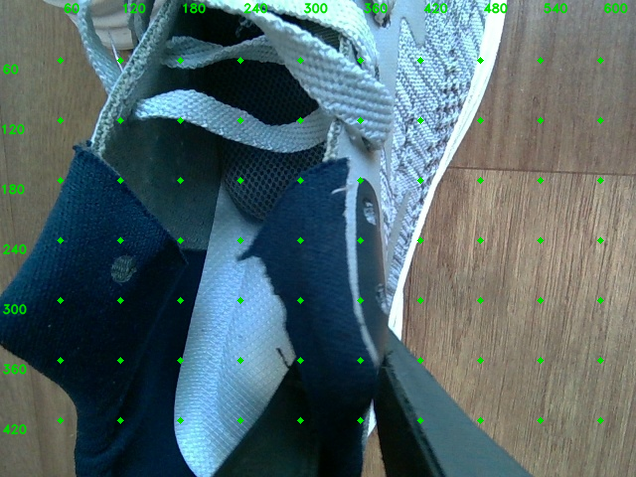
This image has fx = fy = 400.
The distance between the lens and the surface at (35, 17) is 7.5 inches.
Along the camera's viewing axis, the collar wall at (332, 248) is 2.5 inches out.
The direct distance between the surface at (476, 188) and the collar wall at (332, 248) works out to 4.2 inches.
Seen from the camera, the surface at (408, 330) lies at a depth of 6.6 inches.
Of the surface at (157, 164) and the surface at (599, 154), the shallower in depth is the surface at (157, 164).
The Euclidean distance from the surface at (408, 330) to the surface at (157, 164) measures 4.7 inches.
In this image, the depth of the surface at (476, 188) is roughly 5.9 inches.
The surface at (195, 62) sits 3.3 inches from the camera.
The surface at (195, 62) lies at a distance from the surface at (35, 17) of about 6.6 inches.
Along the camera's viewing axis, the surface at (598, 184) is 5.5 inches out.
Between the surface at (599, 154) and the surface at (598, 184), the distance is 0.4 inches.
